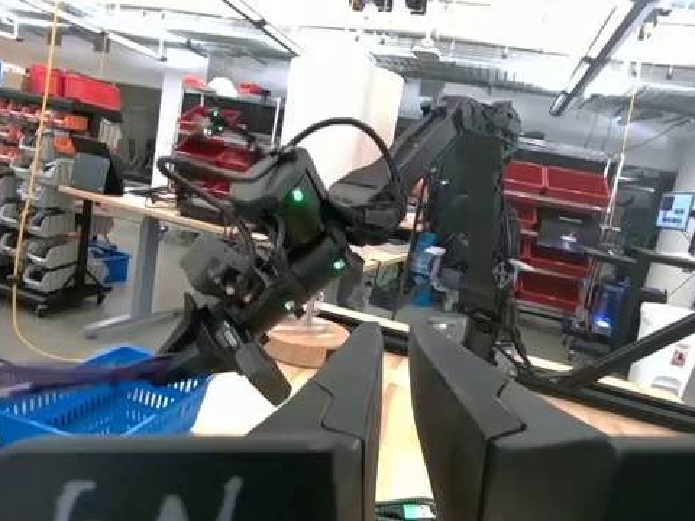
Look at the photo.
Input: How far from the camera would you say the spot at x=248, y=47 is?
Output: Approx. 4.91 m.
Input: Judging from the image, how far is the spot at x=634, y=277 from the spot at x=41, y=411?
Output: Approx. 4.04 m.
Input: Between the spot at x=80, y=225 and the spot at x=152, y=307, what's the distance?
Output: Approx. 0.72 m.
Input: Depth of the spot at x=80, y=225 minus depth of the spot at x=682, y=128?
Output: Approx. -1.15 m.
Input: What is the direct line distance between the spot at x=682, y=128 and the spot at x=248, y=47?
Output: Approx. 4.28 m.
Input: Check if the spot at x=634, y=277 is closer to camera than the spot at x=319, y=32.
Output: Yes.
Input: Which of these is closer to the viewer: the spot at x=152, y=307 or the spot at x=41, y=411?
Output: The spot at x=41, y=411.
